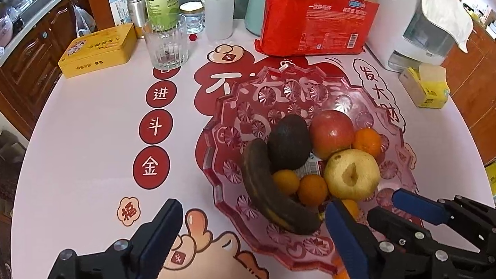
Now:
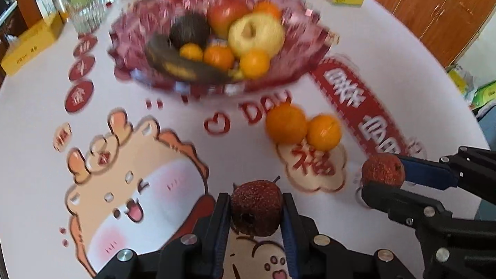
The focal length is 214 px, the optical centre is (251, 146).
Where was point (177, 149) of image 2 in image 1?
[254, 272]
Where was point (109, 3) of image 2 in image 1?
[193, 36]
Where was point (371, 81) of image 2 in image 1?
hidden
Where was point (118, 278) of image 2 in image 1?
on the gripper
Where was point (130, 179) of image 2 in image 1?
out of view
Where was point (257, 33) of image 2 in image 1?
[358, 182]
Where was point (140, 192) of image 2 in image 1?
out of view
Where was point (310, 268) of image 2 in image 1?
on the gripper
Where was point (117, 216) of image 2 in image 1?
out of view
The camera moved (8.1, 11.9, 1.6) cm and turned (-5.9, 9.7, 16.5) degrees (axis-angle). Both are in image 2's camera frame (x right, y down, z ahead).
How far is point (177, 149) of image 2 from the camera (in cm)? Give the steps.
Match in image 1: (254, 272)
Lens distortion: too large to triangulate
Depth: about 21.5 cm
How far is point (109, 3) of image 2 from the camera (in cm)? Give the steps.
Match in image 1: (193, 36)
Lens distortion: too large to triangulate
Depth: about 34.3 cm
